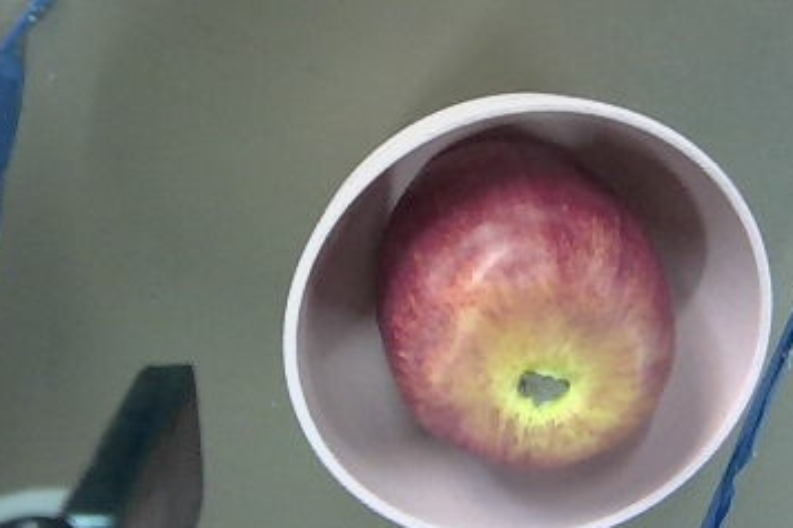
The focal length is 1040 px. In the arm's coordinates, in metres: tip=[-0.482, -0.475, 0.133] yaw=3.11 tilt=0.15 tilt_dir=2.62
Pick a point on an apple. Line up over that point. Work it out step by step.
Apple: at (520, 297)
Where the gripper would land: (435, 194)
Error right in the picture: about 0.016 m
Error up in the picture: about -0.017 m
Picture right, in the arm's axes = (cos(yaw), sin(yaw)) = (cos(3.11), sin(3.11)) = (-1.000, 0.032)
Picture up, in the arm's axes = (-sin(yaw), cos(yaw)) = (-0.032, -1.000)
Move = error right * picture right + error up * picture up = 0.016 * (-1.000, 0.032) + (-0.017) * (-0.032, -1.000) = (-0.015, 0.018) m
New position = tip + move = (-0.482, -0.475) + (-0.015, 0.018) = (-0.497, -0.457) m
Length of the move = sqrt((-0.015)^2 + 0.018^2) = 0.023 m
Lined up before the move (within 0.02 m)? 0.023 >= 0.02, so no
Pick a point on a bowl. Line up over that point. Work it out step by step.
Bowl: at (406, 475)
Where the gripper would land: (435, 194)
Error right in the picture: about -0.009 m
Error up in the picture: about -0.077 m
Picture right, in the arm's axes = (cos(yaw), sin(yaw)) = (cos(3.11), sin(3.11)) = (-1.000, 0.032)
Picture up, in the arm's axes = (-sin(yaw), cos(yaw)) = (-0.032, -1.000)
Move = error right * picture right + error up * picture up = -0.009 * (-1.000, 0.032) + (-0.077) * (-0.032, -1.000) = (0.011, 0.077) m
New position = tip + move = (-0.482, -0.475) + (0.011, 0.077) = (-0.471, -0.398) m
Length of the move = sqrt(0.011^2 + 0.077^2) = 0.078 m
Lined up before the move (within 0.02 m)? 0.078 >= 0.02, so no
